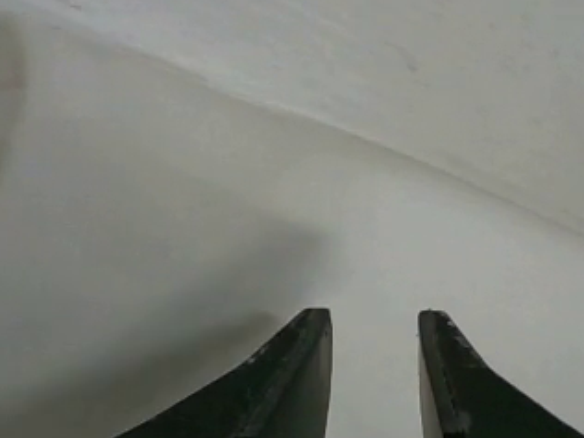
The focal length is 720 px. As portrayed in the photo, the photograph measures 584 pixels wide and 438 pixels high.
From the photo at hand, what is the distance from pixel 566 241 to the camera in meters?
0.246

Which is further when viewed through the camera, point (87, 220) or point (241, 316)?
point (241, 316)

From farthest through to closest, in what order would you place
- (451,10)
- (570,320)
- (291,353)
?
(570,320)
(451,10)
(291,353)

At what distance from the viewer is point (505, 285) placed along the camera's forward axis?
0.228 m

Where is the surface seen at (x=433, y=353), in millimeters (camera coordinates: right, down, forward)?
(23, 22, 114)

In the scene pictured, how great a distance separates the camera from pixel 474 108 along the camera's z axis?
220mm

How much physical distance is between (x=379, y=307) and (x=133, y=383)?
71 mm

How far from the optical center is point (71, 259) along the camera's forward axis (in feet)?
0.489

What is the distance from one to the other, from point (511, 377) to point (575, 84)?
0.108 meters

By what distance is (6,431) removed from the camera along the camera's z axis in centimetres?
14.3

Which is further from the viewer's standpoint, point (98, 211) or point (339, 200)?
point (339, 200)

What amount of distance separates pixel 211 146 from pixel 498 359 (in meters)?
0.119

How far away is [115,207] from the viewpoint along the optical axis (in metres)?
0.154

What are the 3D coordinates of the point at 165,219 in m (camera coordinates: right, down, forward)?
(-0.027, 0.000, 0.160)

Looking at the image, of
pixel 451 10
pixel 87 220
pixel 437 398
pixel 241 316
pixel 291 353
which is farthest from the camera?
pixel 451 10

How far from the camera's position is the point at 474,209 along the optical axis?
0.718 feet

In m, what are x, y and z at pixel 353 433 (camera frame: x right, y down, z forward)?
(0.017, 0.058, 0.192)

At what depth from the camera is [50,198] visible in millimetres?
148

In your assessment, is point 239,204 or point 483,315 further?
point 483,315

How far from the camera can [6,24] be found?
146 millimetres

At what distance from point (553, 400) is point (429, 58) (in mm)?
127

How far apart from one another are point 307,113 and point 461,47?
6.3cm
